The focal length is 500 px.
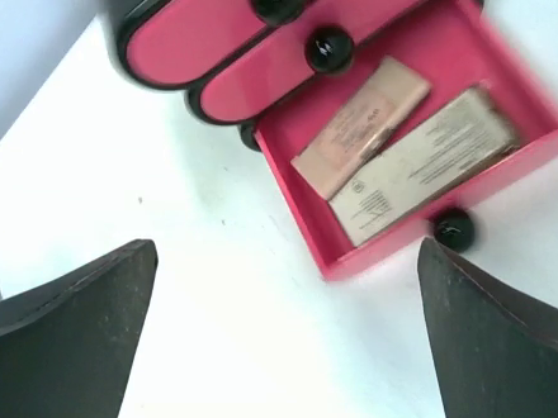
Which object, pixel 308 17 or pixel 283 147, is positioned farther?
pixel 283 147

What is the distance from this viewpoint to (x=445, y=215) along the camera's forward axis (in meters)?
0.311

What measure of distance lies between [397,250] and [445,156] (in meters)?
0.073

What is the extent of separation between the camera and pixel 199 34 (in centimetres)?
28.7

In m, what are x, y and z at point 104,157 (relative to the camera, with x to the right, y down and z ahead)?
(-0.190, -0.057, 0.553)

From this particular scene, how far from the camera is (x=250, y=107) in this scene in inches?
14.06

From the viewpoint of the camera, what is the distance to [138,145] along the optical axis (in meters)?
0.530

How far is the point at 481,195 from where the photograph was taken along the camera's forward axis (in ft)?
1.056

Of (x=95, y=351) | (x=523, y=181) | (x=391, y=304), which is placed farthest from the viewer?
(x=391, y=304)

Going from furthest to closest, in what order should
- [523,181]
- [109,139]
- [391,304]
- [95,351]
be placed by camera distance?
[109,139] > [391,304] > [523,181] > [95,351]

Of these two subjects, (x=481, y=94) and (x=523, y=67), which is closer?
(x=523, y=67)

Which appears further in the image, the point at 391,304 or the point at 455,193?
the point at 391,304

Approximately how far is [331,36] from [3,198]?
0.514 meters

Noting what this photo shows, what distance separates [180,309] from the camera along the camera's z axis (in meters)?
0.442

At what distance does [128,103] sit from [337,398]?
0.387 metres

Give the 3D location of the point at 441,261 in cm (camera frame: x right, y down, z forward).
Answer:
(4.2, 1.3, 12.5)

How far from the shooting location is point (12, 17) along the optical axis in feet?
1.951

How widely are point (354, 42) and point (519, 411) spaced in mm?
285

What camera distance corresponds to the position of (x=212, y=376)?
0.407m

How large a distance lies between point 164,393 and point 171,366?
22 mm

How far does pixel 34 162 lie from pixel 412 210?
487 millimetres

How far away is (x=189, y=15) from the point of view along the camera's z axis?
0.274m

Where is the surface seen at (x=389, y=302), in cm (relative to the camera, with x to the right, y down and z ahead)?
(7.8, 6.5, 34.7)
